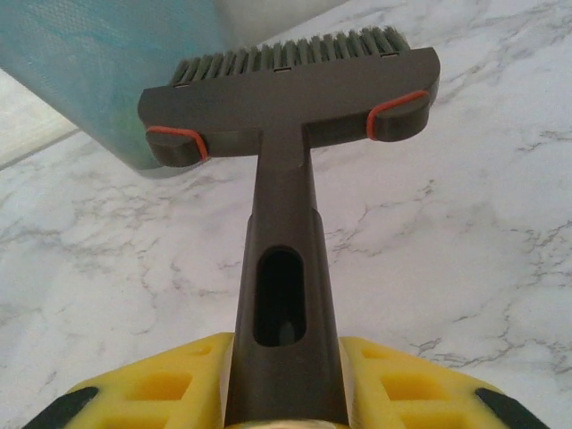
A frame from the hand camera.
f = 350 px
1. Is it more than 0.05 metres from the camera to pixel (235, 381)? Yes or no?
Yes
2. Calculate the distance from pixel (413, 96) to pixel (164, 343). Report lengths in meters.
0.266 metres
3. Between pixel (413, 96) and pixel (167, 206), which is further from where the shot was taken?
Pixel (167, 206)
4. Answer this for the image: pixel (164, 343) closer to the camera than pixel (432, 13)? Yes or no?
Yes
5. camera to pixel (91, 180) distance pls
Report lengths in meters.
0.501 metres
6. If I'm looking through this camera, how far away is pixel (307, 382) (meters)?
0.070 metres
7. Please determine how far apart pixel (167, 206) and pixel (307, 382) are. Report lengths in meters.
0.356 metres
